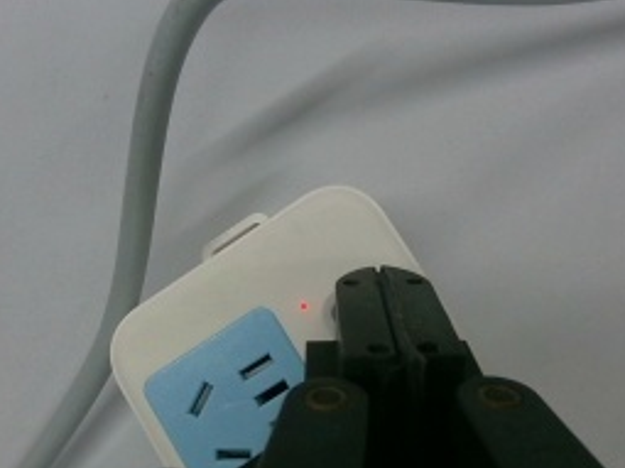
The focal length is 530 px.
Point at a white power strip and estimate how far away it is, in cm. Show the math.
Position in the image: (212, 341)
Endpoints: (145, 426), (386, 217)
Span in pixels = √((386 − 145)² + (426 − 217)²) = 319 px
Actual span ≈ 7.1 cm
Depth = focal length × actual span ÷ span in pixels = 530 × 7.1 ÷ 319 = 11.8 cm
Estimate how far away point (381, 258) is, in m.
0.11
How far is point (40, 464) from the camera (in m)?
0.15
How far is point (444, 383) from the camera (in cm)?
7.7
